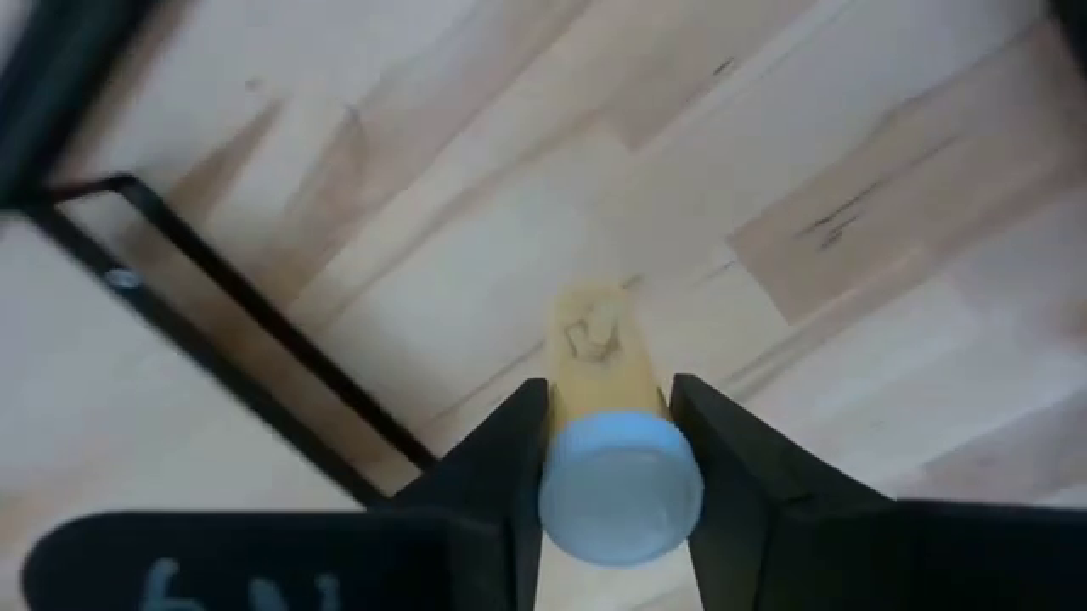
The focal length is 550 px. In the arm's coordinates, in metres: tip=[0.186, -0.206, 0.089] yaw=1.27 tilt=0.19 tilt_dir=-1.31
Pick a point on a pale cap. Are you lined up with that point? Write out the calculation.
Pale cap: at (620, 486)
Going straight down, the gripper lands at: (600, 399)
Error right in the picture: about 0.005 m
Error up in the picture: about 0.007 m (measured in the arm's xy plane; from this camera angle, the point appears below the landing spot)
Picture right, in the arm's axes = (cos(yaw), sin(yaw)) = (cos(1.27), sin(1.27)) = (0.296, 0.955)
Picture up, in the arm's axes = (-sin(yaw), cos(yaw)) = (-0.955, 0.296)
Move = error right * picture right + error up * picture up = 0.005 * (0.296, 0.955) + 0.007 * (-0.955, 0.296) = (-0.005, 0.007) m
New position = tip + move = (0.186, -0.206) + (-0.005, 0.007) = (0.181, -0.199) m
Length of the move = sqrt((-0.005)^2 + 0.007^2) = 0.009 m
Lined up (within 0.02 m)? 0.009 < 0.02, so yes
